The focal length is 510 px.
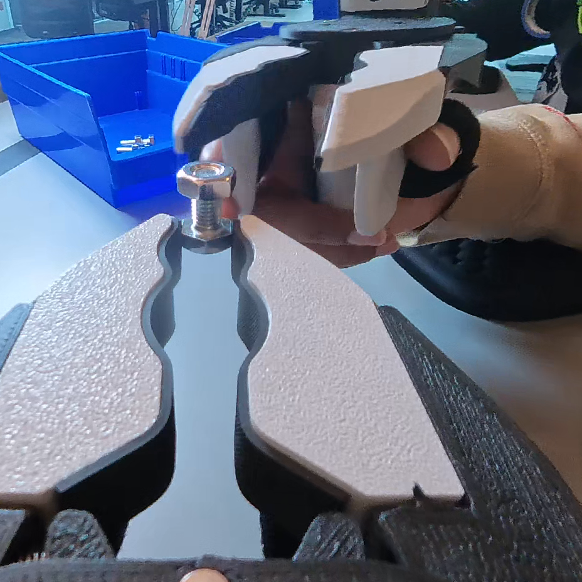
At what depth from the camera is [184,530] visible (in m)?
0.204

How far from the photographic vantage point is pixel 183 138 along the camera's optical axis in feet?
0.447

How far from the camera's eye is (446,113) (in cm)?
17.7

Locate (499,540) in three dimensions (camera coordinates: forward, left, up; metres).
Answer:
(0.066, -0.023, -0.029)

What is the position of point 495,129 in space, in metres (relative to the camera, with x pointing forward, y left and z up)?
(0.284, -0.103, 0.087)

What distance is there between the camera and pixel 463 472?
0.073 m

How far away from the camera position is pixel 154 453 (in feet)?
0.231

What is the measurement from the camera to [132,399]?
0.074 metres

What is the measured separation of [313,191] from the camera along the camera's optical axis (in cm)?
22.7

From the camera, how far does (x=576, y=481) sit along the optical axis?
9.72 inches

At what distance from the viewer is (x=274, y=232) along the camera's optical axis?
4.69 inches
